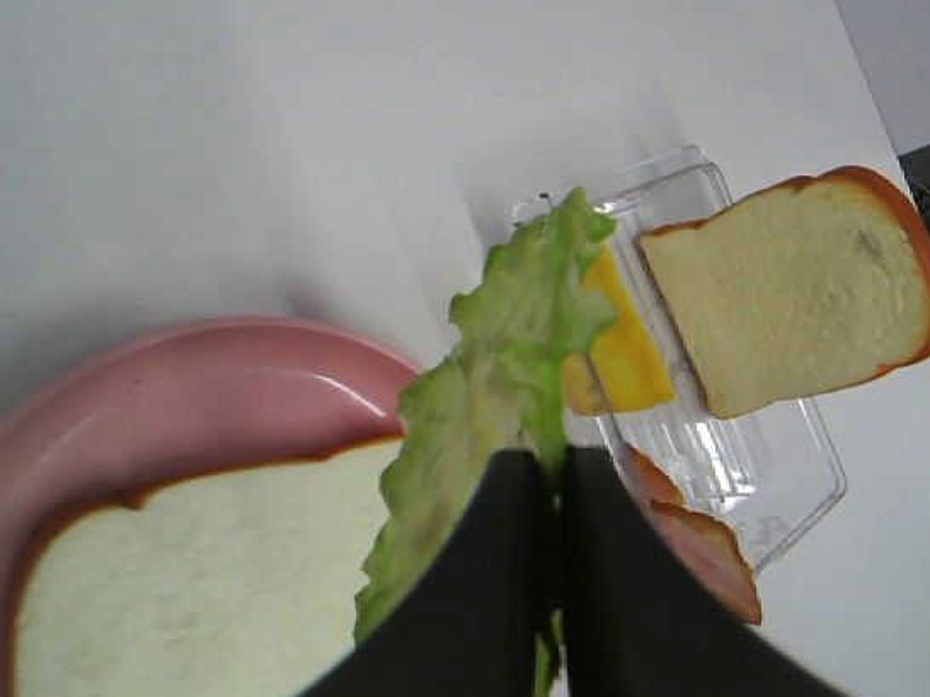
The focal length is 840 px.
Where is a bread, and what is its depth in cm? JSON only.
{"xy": [808, 290], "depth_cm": 39.4}
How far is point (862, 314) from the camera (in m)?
0.38
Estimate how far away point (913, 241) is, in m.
0.36
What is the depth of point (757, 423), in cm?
48.2
